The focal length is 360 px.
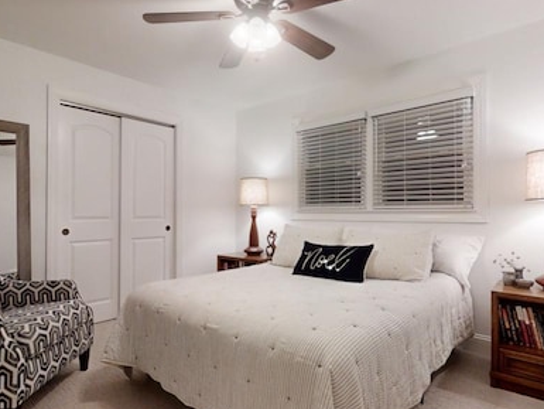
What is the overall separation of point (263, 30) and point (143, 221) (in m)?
2.48

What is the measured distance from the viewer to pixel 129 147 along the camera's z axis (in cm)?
365

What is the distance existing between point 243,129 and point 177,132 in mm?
938

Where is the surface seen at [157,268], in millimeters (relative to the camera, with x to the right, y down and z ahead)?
(-1289, 709, 3913)

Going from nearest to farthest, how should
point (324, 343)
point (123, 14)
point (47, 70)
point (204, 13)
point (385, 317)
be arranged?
point (324, 343) < point (385, 317) < point (204, 13) < point (123, 14) < point (47, 70)

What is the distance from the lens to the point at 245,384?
4.79 feet

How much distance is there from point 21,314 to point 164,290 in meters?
0.88

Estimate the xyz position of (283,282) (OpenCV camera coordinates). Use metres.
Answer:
(0.07, 0.52, 2.39)

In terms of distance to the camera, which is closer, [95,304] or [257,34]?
[257,34]

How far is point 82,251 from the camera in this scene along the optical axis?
3.30 m

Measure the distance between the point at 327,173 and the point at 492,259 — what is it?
1683 millimetres

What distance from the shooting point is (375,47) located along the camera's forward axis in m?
2.98

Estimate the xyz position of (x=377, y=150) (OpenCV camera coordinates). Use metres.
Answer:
(1.00, -0.51, 3.45)

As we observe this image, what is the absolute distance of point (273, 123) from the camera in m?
4.30

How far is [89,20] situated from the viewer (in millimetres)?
2513

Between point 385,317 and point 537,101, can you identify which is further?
point 537,101

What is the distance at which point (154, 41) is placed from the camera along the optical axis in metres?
2.83

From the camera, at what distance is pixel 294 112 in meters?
4.09

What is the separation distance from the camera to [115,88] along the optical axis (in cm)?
349

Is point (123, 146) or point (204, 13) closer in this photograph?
point (204, 13)

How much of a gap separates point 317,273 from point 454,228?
1.26m

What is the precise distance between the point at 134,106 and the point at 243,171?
155 centimetres

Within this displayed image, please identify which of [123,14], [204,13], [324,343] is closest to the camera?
[324,343]
